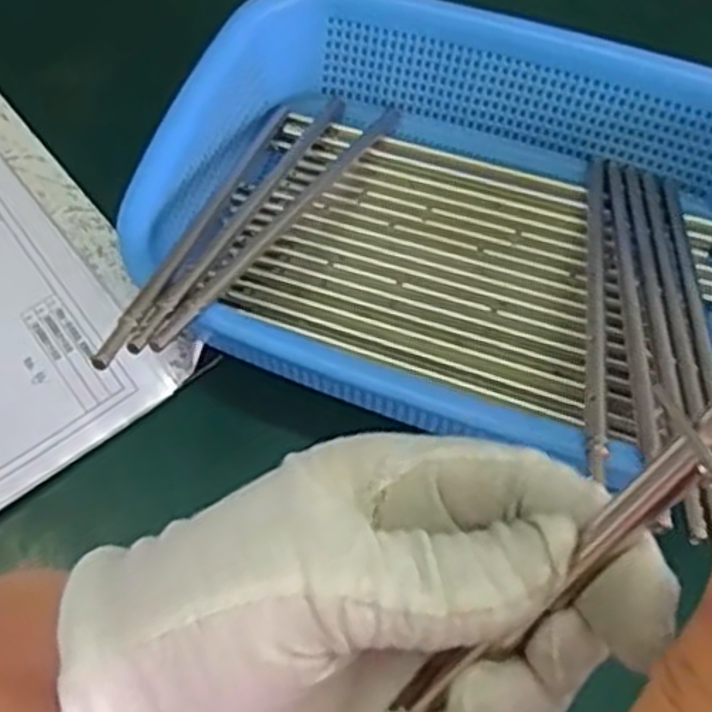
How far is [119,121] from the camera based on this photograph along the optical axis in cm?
52.9

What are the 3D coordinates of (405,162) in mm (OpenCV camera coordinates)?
(25, -102, 477)

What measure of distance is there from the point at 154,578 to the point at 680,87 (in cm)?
35.6

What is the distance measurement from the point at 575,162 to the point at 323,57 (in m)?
0.14

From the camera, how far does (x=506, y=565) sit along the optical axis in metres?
0.19

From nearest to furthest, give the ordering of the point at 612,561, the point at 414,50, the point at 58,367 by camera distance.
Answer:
the point at 612,561
the point at 58,367
the point at 414,50

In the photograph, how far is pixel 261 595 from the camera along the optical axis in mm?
182

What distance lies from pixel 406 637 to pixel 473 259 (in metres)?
0.29

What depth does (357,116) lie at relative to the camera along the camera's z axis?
19.57 inches

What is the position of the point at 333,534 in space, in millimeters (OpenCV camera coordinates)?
(-5, 35, 190)

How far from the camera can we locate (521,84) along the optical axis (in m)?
0.47

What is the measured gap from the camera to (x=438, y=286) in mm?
445

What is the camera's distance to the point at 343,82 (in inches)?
19.18

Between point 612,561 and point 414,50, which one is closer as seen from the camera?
point 612,561

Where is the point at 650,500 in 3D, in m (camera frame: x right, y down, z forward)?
(0.053, 0.025, 0.179)

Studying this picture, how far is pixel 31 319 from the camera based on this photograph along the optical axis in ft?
1.40

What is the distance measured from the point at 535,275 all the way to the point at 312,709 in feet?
0.95

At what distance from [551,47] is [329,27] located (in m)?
0.11

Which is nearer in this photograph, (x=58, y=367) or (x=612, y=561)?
(x=612, y=561)

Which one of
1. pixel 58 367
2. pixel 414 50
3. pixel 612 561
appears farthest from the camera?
pixel 414 50

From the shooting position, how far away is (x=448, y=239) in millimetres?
462

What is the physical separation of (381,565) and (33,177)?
0.36 m
